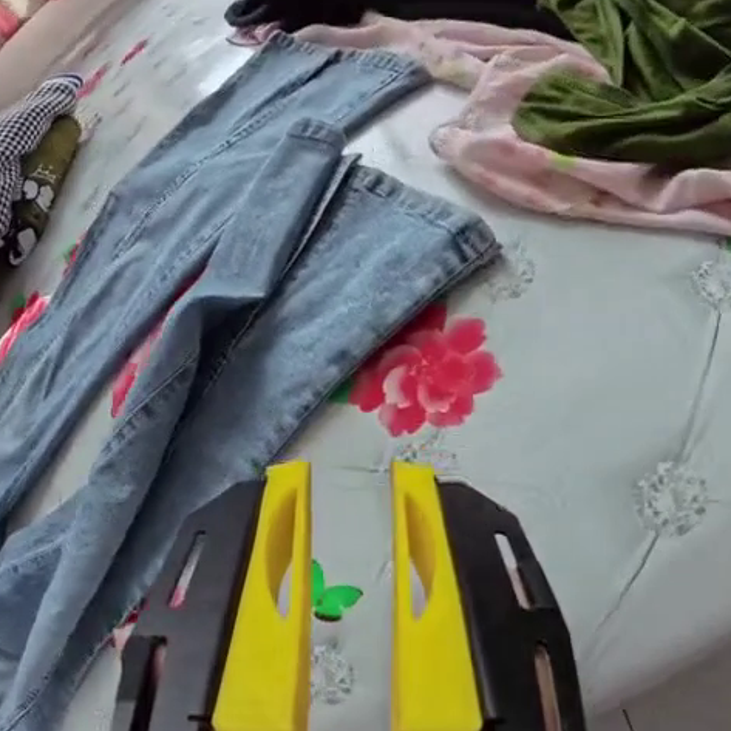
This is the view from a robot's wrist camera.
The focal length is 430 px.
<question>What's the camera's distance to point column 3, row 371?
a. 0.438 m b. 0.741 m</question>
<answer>a</answer>
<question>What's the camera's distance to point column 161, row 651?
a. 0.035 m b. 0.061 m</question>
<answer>b</answer>
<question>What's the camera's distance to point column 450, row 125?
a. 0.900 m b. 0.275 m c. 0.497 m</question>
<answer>b</answer>
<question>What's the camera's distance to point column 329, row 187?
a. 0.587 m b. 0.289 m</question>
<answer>b</answer>
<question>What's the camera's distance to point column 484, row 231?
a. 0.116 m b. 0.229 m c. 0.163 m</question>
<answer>b</answer>
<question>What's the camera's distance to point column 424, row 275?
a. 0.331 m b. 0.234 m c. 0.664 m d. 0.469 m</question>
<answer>b</answer>
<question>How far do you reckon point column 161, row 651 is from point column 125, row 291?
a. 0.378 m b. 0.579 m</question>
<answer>a</answer>
